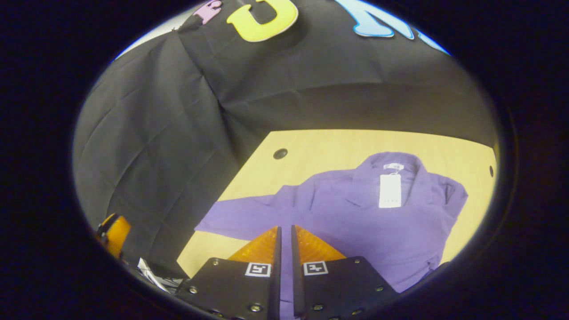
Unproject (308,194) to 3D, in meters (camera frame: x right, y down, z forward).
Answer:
(0.051, 0.079, 0.310)

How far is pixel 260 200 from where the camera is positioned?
34.8cm

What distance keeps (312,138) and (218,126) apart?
0.610 meters

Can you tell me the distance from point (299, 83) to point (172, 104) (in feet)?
2.530

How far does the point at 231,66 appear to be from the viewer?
456mm

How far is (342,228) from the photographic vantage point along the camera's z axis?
0.729 feet

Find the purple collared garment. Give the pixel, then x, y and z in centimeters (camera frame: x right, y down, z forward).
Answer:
(355, 222), at (12.9, 12.3, 21.9)

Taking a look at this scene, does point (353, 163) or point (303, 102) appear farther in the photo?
point (303, 102)

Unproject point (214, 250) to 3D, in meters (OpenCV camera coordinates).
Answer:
(-0.182, 0.249, 0.264)

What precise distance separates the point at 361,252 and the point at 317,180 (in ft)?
0.693

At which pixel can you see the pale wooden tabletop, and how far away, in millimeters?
(338, 146), 412 millimeters

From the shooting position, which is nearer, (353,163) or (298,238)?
(298,238)

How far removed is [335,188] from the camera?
0.296 meters

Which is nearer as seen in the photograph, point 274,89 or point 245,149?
point 274,89

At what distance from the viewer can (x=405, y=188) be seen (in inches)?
8.32

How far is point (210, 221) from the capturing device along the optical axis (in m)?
0.343

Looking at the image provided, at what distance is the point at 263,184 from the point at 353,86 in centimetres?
41.9

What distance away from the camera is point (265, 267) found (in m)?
0.067

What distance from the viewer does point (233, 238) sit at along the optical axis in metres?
0.282
